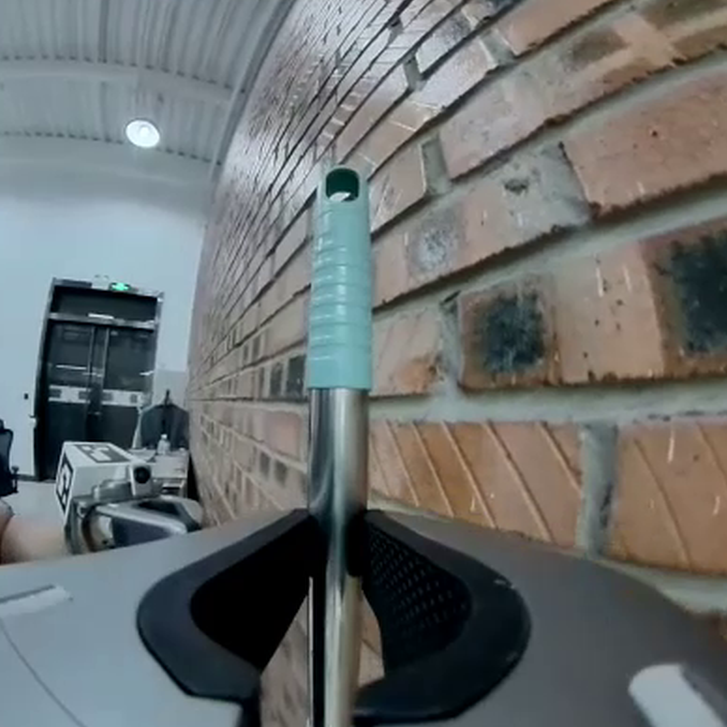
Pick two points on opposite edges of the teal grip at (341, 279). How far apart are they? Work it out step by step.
Real size ~ 2.3 cm
Edges: (313, 279), (371, 279)
Apparent size = 371 - 313 = 58 px
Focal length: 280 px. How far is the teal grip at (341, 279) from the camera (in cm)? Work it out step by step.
Distance from the camera = focal length * real size / apparent size = 280 * 2.3 / 58 = 11.1 cm
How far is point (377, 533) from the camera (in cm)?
8.9
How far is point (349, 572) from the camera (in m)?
0.097
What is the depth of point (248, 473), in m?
0.458
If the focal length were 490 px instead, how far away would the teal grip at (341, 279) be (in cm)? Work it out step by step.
Distance from the camera = focal length * real size / apparent size = 490 * 2.3 / 58 = 19.4 cm
